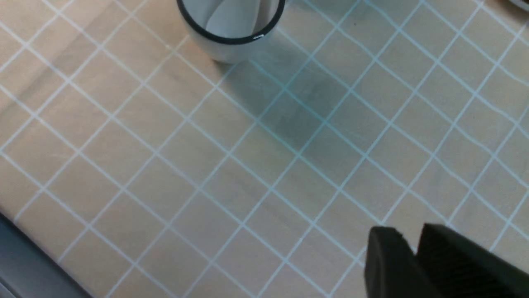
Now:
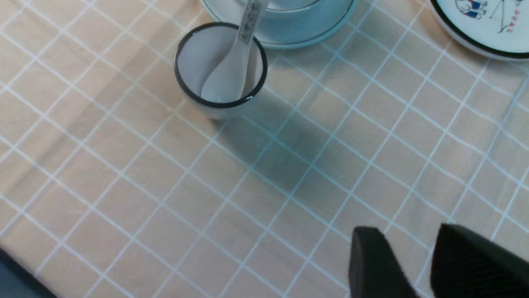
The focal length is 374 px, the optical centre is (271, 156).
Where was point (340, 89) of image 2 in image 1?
[362, 38]
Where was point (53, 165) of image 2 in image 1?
[36, 102]
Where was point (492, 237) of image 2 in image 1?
[514, 212]
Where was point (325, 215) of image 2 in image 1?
[335, 177]
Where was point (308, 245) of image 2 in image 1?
[315, 208]
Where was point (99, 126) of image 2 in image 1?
[89, 61]
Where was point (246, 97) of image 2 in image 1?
[258, 35]
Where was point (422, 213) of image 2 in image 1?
[442, 181]
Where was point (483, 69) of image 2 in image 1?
[523, 27]
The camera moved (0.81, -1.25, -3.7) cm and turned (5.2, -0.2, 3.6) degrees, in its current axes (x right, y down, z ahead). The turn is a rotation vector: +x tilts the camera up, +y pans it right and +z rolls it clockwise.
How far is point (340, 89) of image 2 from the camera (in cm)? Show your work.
In image 1: (362, 38)
Lens distortion: small
Without the rotation = (362, 38) rotated by (-5.2, 0.2, -3.6) degrees = (355, 69)
Disparity in y = 69 − 89 = -20 px
Pixels from centre = 69 − 156 = -87 px
Depth = (focal length × move down − pixels from centre × move ahead) / disparity = (374 × (-1.25) − (-87) × (-3.7)) / (-20) = (-467.5 − 321.9) / (-20) = -789.4 / (-20) = 39.5 cm
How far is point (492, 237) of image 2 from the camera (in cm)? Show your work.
In image 1: (514, 212)
Lens distortion: small
Without the rotation = (514, 212) rotated by (-5.2, 0.2, -3.6) degrees = (524, 232)
Disparity in x = 524 − 492 = 32 px
Pixels from centre = 524 − 271 = 253 px
Depth = (focal length × move right − pixels from centre × move ahead) / disparity = (374 × 0.81 − 253 × (-3.7)) / 32 = (302.94 − (-936.1)) / 32 = 1239.04 / 32 = 38.7 cm
